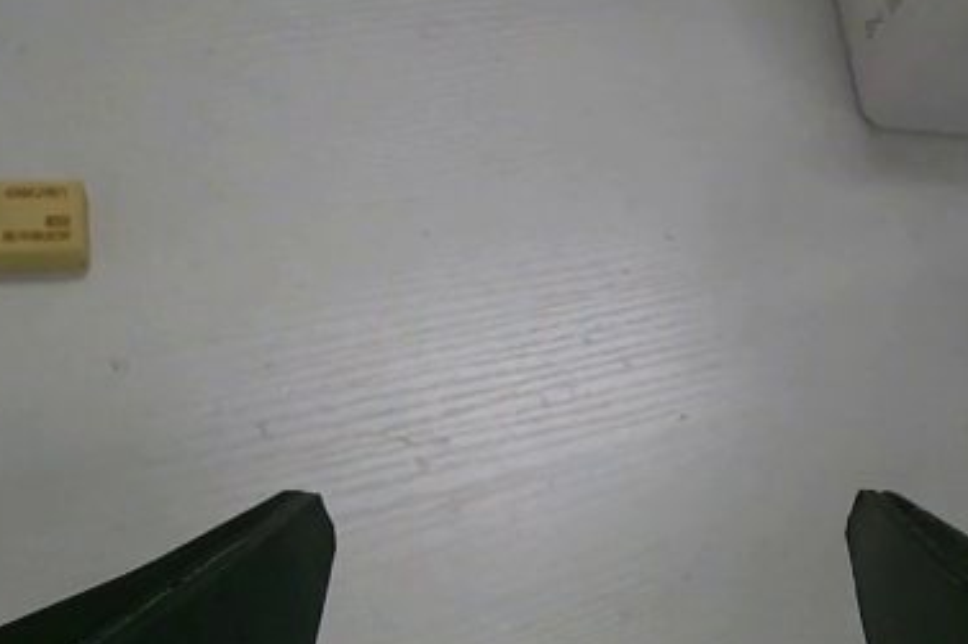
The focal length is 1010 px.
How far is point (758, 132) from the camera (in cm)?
36.7
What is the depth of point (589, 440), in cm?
30.7
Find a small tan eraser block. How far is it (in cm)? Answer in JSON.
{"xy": [6, 227], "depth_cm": 26.1}
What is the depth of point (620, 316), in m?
0.324
